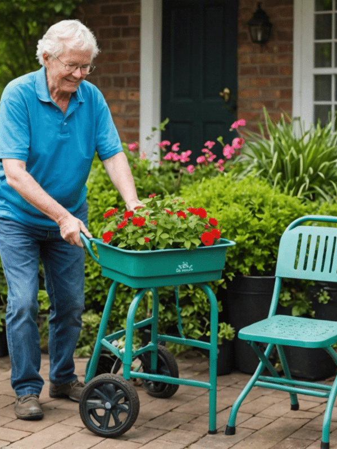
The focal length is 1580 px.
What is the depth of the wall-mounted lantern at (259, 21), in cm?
1343.0
